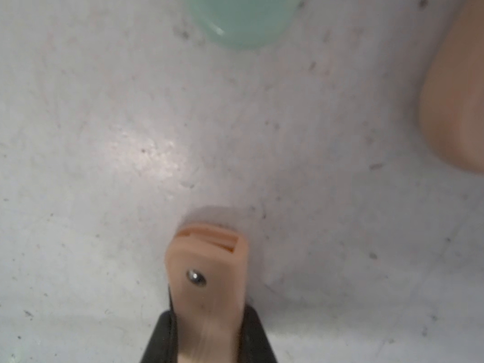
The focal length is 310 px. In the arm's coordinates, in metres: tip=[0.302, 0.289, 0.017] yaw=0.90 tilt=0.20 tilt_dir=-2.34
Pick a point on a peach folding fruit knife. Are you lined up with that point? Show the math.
Peach folding fruit knife: pixel (207, 306)
Going straight down, the gripper lands at: (210, 327)
Gap right in the picture ≈ 0.001 m
Gap up in the picture ≈ 0.017 m
Picture right, in the arm's axes = (cos(yaw), sin(yaw)) = (cos(0.90), sin(0.90)) = (0.622, 0.783)
Picture up, in the arm's axes = (-sin(yaw), cos(yaw)) = (-0.783, 0.622)
Move = gap right × picture right + gap up × picture up = 0.001 × (0.622, 0.783) + 0.017 × (-0.783, 0.622) = (-0.013, 0.011) m
New position = tip + move = (0.302, 0.289) + (-0.013, 0.011) = (0.289, 0.300) m
Distance to move = √((-0.013)² + 0.011²) = 0.017 m
Lined up (within 0.02 m)? 0.017 < 0.02, so yes
